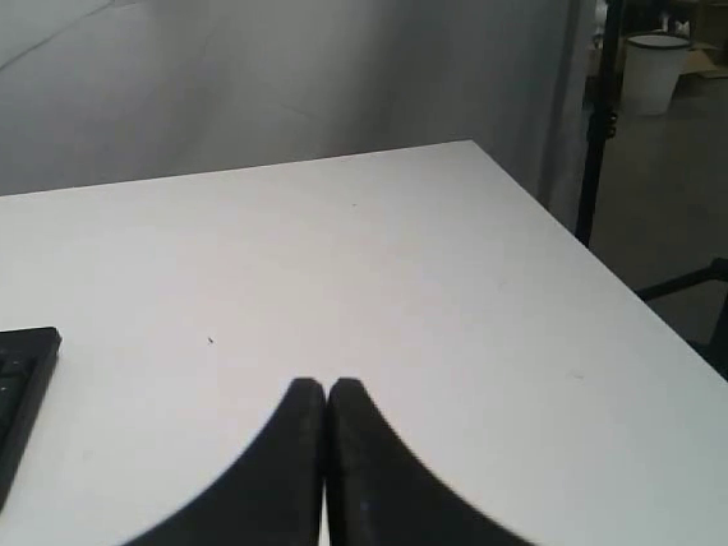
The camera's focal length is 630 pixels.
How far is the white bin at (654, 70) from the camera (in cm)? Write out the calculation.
Real size ≈ 36.6 cm
Edges: (652, 115), (659, 32)
Size in pixels = √((659 − 652)² + (115 − 32)²) = 83 px
Depth = focal length × real size ÷ size in pixels = 630 × 36.6 ÷ 83 = 277.8 cm
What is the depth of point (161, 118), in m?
0.780
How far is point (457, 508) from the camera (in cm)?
7.2
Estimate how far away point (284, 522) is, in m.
0.067
